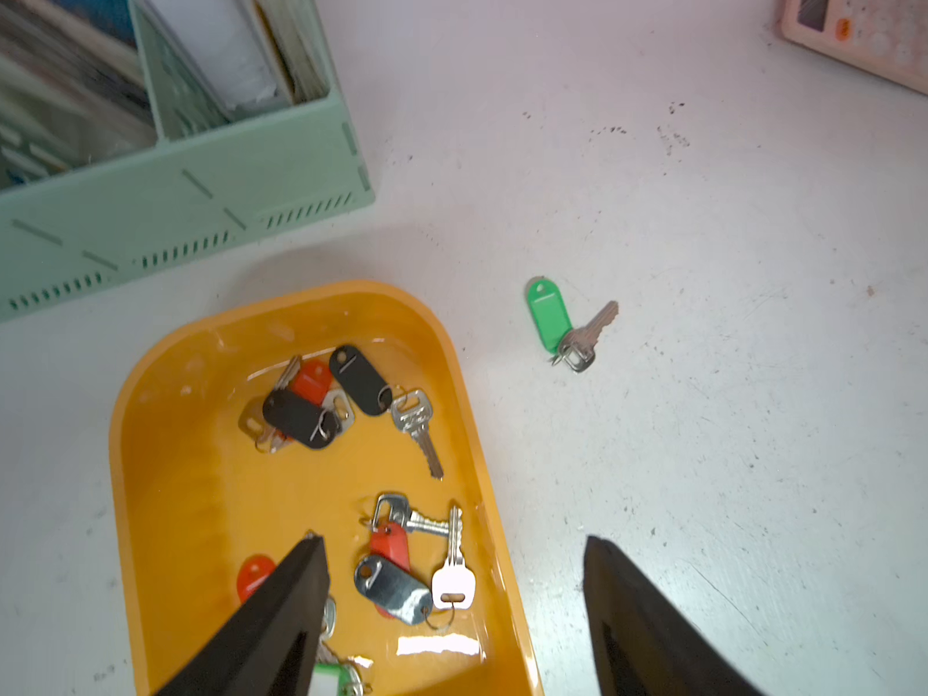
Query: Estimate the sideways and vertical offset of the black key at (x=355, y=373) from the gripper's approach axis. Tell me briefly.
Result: The gripper should go 6.0 cm left and 3.8 cm down.
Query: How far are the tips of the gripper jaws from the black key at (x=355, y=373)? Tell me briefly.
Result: That's about 16.4 cm.
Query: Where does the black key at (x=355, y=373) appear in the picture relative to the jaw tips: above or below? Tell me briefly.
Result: In the picture, the black key at (x=355, y=373) is above the jaw tips.
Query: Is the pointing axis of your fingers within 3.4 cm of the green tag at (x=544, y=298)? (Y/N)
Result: N
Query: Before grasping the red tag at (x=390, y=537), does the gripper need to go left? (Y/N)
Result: Y
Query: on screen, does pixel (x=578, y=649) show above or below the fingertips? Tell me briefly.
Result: Pixel (x=578, y=649) appears below the fingertips in the image.
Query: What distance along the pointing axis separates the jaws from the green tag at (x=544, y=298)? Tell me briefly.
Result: Roughly 17.9 cm ahead of the tips.
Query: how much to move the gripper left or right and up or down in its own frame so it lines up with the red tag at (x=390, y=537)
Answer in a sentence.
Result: It's 3.6 cm left and 11.1 cm down in the gripper's frame.
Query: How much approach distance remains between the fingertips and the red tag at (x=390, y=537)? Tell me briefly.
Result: That'd be 9.3 cm.
